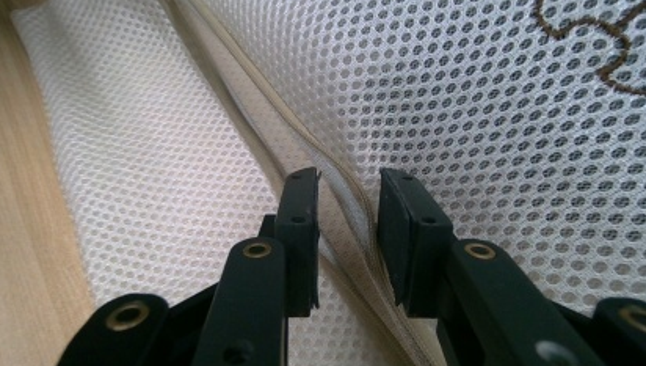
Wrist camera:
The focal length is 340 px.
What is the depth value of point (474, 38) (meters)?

0.093 m

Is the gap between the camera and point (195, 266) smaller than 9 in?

yes

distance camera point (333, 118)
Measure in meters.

0.127 m

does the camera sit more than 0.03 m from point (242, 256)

yes

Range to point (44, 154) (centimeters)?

15.3 cm

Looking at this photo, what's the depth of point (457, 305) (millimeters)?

71 mm

